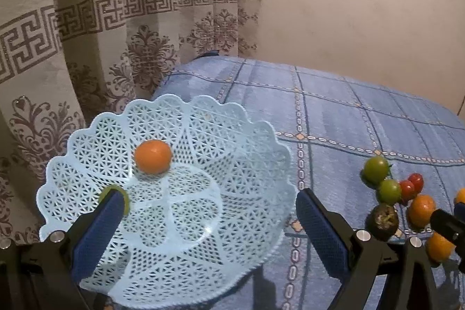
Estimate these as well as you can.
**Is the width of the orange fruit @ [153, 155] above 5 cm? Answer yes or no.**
No.

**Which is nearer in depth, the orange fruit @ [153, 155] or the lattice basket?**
The lattice basket.

